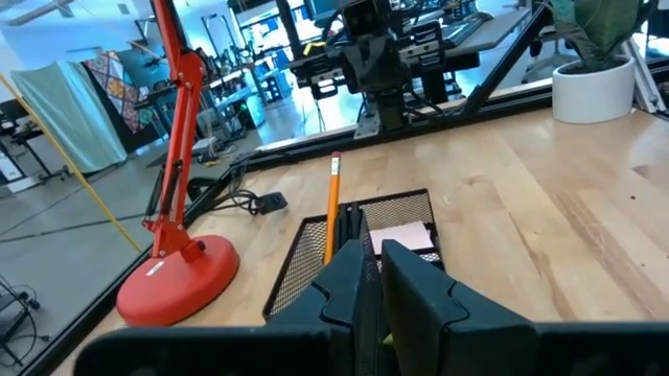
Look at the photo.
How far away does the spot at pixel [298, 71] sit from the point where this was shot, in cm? 46.1
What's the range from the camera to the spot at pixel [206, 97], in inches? 181.0
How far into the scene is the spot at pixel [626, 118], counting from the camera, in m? 0.477
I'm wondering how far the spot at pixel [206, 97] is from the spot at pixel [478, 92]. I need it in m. 4.616
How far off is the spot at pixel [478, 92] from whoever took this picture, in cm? 60.4
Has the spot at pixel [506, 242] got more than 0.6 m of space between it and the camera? No
